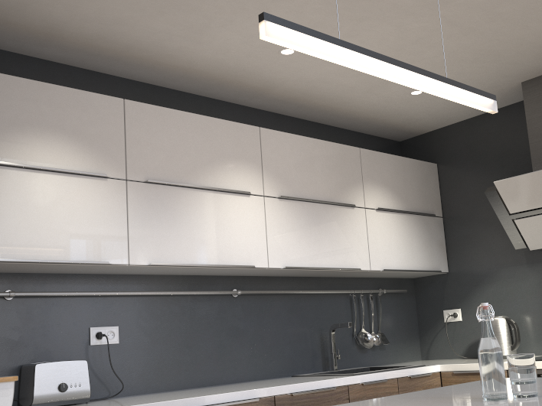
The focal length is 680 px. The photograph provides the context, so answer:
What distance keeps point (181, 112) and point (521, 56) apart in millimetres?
1866

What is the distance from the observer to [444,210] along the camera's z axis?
4783 mm

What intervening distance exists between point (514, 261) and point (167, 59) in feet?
8.25

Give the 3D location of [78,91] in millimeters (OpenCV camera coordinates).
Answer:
(-863, -501, 3148)

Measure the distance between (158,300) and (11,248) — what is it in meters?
0.93

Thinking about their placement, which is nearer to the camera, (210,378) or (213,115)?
(210,378)

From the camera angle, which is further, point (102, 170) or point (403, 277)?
point (403, 277)

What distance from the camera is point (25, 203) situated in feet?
9.48

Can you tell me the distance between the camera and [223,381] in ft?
12.2

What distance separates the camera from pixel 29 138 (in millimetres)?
2958

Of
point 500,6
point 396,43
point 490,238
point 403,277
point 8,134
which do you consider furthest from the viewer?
point 403,277

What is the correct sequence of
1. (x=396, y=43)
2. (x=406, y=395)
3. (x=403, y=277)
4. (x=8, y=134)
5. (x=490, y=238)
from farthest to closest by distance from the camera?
1. (x=403, y=277)
2. (x=490, y=238)
3. (x=396, y=43)
4. (x=8, y=134)
5. (x=406, y=395)

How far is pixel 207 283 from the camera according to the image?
3770 mm

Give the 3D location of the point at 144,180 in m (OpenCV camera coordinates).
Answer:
(-0.60, -0.10, 3.27)

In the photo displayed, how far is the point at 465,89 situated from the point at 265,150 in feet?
5.95

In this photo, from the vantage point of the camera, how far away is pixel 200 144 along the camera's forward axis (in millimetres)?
3531

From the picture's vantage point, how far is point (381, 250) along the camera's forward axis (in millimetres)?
4284

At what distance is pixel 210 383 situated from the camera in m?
3.65

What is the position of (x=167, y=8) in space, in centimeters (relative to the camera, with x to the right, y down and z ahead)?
(-44, -83, 299)

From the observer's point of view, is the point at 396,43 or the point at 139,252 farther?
the point at 396,43

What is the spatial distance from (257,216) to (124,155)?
81 centimetres

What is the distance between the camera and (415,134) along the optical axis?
501 centimetres

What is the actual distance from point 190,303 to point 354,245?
108cm
